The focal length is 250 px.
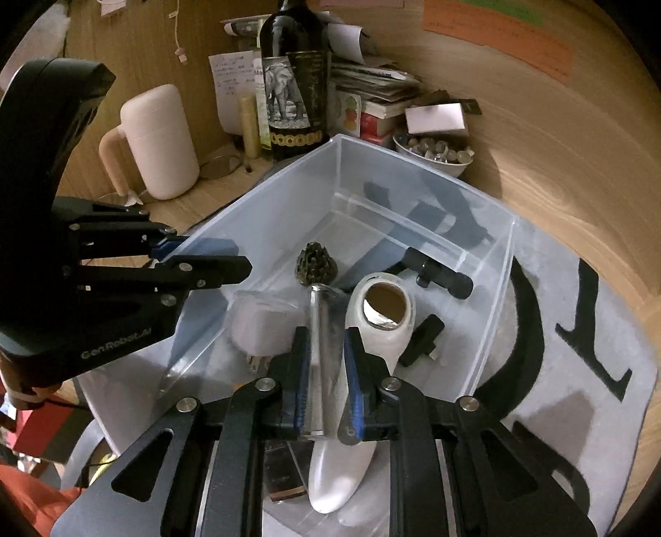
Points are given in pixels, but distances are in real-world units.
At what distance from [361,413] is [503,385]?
15.1cm

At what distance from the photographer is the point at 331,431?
0.12 metres

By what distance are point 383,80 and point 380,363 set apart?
28.0cm

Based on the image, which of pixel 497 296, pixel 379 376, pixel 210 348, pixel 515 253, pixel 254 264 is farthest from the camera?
pixel 515 253

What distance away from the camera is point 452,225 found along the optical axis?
188 millimetres

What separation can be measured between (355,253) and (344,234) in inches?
0.97

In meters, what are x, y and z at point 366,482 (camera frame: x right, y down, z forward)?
(0.026, 0.126, 0.114)

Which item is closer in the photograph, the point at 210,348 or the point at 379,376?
the point at 379,376

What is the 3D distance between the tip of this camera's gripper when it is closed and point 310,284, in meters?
0.07

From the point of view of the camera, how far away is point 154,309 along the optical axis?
3.25 inches

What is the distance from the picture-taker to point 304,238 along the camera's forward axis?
228mm

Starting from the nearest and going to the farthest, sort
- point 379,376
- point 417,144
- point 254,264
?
point 379,376 → point 254,264 → point 417,144

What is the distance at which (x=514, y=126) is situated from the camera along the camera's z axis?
0.22 meters

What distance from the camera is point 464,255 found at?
0.20m

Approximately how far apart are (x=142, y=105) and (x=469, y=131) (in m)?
0.42

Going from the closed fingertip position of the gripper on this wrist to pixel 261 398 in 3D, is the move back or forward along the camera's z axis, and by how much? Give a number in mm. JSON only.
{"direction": "back", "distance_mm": 58}

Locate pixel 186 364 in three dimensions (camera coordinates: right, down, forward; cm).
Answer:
(-10.0, 6.6, 15.9)

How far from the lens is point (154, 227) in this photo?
12.5 centimetres

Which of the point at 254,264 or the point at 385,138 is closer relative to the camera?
the point at 254,264

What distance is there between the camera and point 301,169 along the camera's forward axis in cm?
17.9

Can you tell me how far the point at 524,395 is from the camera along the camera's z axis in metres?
0.14

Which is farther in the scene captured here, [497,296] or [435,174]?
[435,174]

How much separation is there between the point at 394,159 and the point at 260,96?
0.716 feet

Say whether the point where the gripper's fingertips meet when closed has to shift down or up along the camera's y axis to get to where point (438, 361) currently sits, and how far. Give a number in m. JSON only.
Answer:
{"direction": "down", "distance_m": 0.026}

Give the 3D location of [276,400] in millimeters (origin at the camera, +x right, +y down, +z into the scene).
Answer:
(-16, 42, 76)

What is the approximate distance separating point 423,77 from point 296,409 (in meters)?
0.41

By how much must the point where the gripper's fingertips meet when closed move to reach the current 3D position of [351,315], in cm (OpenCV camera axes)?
(1.5, -1.3, 1.5)
